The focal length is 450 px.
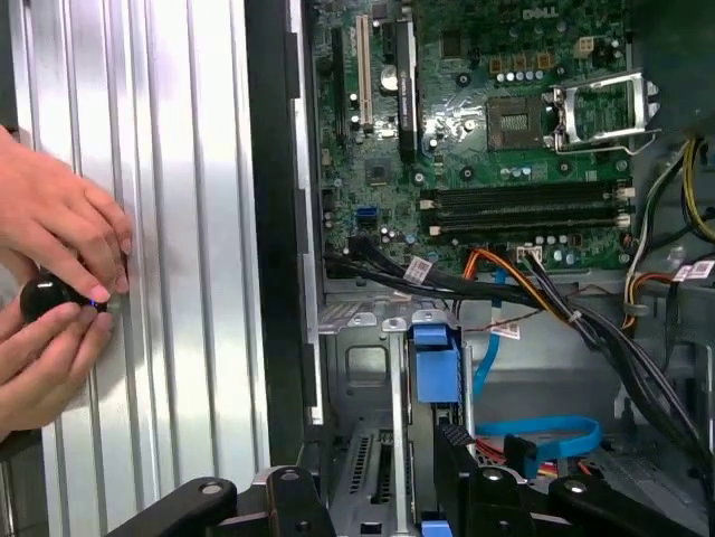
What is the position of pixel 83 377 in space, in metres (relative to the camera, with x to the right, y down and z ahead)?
(-0.231, 0.089, 0.374)

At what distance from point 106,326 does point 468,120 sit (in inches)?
13.95

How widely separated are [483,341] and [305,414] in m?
0.206

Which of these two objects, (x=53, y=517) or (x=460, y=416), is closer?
(x=460, y=416)

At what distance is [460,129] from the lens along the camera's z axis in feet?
1.162

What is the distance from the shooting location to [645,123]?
12.47 inches

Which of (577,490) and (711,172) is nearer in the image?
(577,490)

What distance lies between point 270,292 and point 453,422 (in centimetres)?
11.5

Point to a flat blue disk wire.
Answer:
(547, 425)

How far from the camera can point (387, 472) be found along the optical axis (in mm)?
307

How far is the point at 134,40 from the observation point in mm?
398

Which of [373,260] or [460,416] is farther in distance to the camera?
[373,260]

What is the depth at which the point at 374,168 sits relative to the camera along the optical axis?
36.1 cm

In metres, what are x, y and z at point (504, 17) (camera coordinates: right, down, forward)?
(0.118, -0.202, 0.346)

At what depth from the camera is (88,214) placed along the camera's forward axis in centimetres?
37.2

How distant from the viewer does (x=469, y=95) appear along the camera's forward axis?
1.156 feet

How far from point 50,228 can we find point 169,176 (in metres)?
0.104

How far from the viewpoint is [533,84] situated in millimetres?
346
